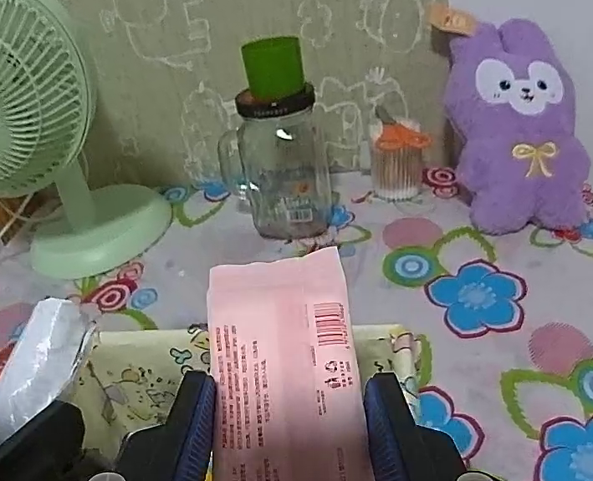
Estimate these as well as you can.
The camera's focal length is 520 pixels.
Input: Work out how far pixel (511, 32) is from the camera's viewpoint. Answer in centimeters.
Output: Roughly 47.0 centimeters from the viewpoint.
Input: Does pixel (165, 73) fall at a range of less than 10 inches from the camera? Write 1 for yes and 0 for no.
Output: 0
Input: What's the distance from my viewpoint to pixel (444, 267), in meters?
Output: Roughly 0.431 meters.
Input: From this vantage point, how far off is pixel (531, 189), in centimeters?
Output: 43.3 centimeters or so.
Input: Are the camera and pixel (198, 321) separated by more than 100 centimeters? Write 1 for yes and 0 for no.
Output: 0
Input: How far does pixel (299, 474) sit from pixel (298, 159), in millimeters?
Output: Just about 370 millimeters.
